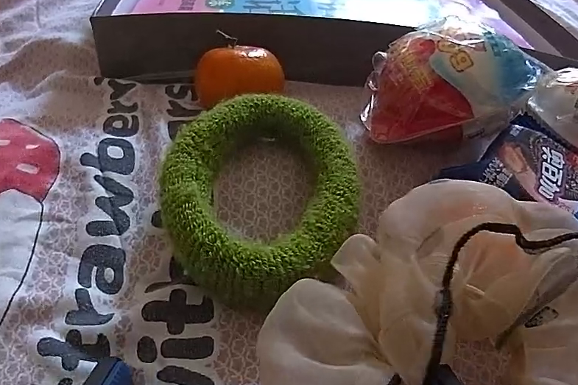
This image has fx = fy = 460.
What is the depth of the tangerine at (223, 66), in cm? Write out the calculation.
Physical size ≈ 3.5 cm
Endpoints: (194, 73), (276, 56)
Size in pixels = √((276 − 194)² + (73 − 56)²) = 84 px
Depth = focal length × physical size / size in pixels = 460 × 3.5 / 84 = 19.2 cm
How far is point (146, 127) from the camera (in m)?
0.180
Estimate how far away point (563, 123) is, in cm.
17.3
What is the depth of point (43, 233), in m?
0.142
